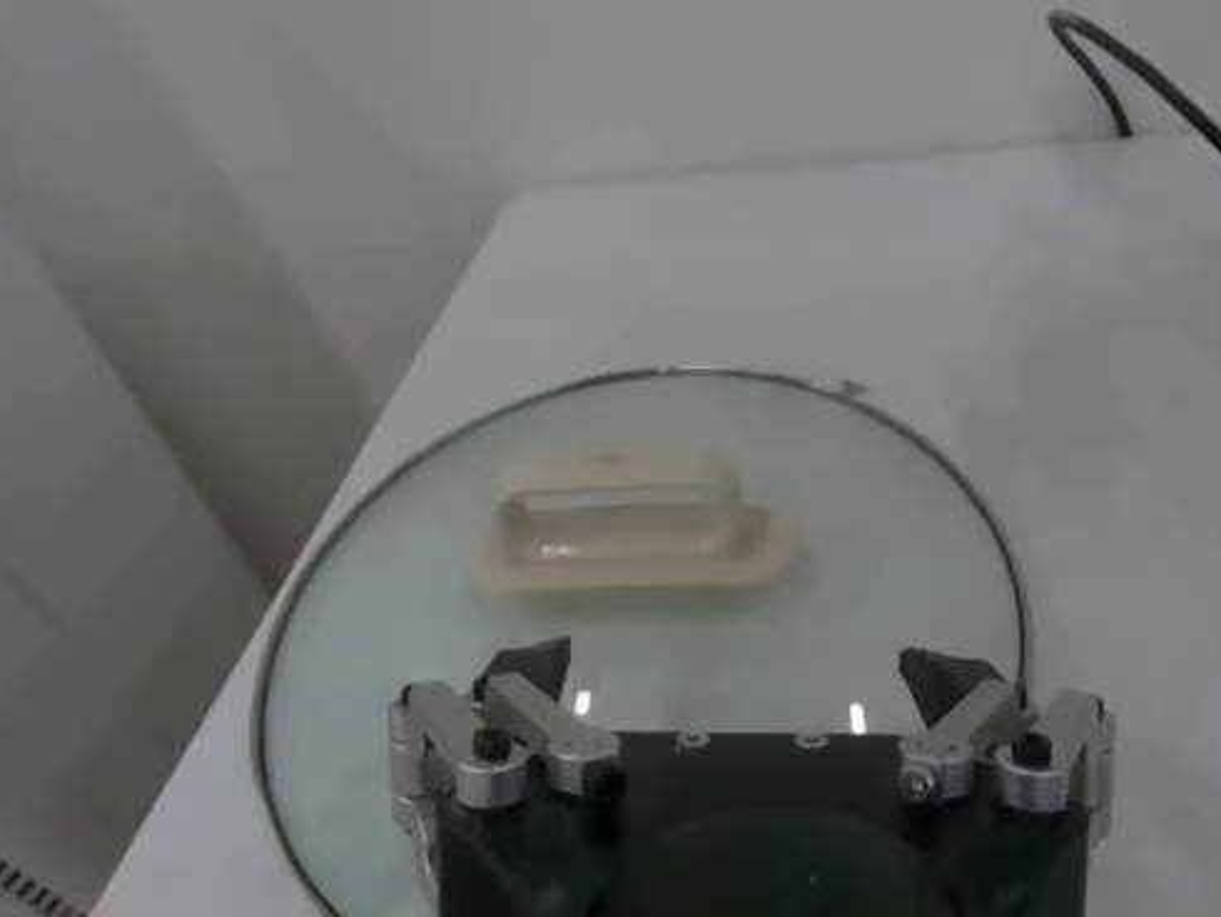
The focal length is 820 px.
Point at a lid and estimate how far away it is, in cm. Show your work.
Location: (766, 656)
Opposite edges: (255, 736), (961, 477)
Size in the image = √((961 - 255)² + (736 - 477)²) = 752 px
Physical size ≈ 28.7 cm
Depth = focal length × physical size / size in the image = 820 × 28.7 / 752 = 31.3 cm
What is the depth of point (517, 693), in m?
0.169
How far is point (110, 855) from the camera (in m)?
0.576
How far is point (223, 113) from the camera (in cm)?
59.6
